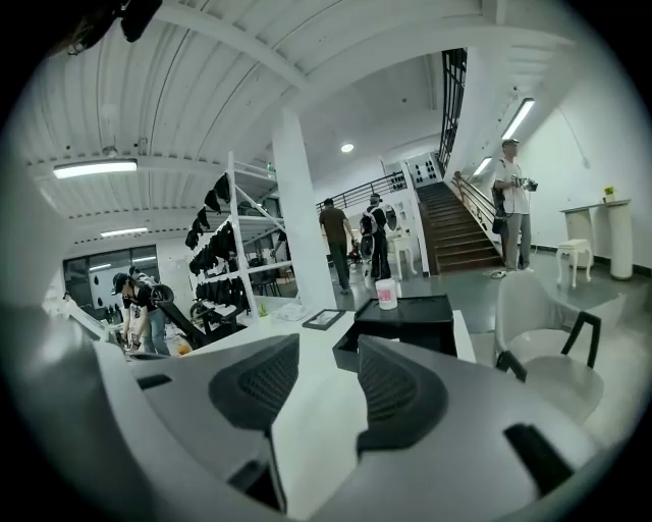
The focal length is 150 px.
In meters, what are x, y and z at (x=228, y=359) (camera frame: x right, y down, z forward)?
(-0.050, 0.049, 0.061)

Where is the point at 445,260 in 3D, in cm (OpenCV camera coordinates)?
(234.3, -0.3, 265.2)

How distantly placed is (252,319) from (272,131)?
1.902 meters

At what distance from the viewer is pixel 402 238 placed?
2.803m

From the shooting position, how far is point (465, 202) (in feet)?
10.192

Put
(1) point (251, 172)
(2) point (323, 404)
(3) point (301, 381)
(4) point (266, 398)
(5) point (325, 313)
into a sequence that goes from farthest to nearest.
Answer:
(1) point (251, 172)
(5) point (325, 313)
(3) point (301, 381)
(2) point (323, 404)
(4) point (266, 398)

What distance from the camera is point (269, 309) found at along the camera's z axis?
4.593ft

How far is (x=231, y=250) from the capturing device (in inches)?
40.67

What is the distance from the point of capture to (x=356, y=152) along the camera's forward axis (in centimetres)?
534.8

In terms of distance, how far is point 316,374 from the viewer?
300mm

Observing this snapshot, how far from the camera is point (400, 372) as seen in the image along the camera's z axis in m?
0.065

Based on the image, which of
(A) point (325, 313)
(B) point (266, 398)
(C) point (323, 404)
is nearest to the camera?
(B) point (266, 398)

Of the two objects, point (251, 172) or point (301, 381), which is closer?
point (301, 381)

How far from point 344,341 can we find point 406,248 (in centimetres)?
293.2

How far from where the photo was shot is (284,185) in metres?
1.317

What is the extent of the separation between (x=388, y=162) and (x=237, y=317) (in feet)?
21.377

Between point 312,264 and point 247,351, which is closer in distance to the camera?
point 247,351

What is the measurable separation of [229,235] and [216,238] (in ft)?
0.744

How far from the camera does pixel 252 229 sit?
1.543m

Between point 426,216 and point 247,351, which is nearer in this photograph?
point 247,351

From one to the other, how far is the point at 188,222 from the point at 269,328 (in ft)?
16.568

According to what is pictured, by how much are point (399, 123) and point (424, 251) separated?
4.873m

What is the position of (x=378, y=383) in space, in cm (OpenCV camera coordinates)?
(3.2, 7.9, 8.1)
